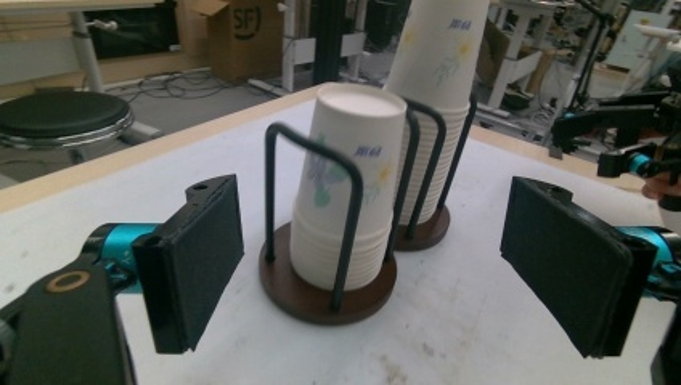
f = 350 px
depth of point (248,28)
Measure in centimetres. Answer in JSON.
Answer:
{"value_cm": 234.8}
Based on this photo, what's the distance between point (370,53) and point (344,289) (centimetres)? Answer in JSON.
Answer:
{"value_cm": 382.7}
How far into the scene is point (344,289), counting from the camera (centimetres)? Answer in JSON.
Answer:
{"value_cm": 24.7}
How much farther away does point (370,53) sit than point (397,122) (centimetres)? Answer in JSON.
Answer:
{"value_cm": 353.0}
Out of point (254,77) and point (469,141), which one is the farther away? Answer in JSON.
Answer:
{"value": "point (254,77)"}
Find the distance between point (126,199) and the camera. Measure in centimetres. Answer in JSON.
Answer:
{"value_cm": 32.5}
